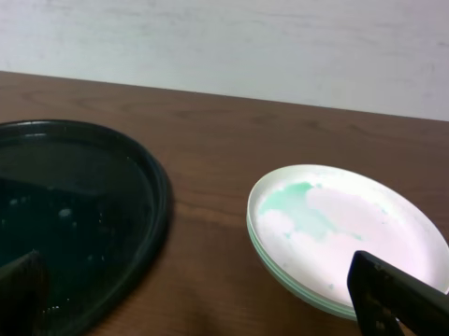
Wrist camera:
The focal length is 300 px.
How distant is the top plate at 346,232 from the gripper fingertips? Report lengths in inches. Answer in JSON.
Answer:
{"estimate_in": 10.8}
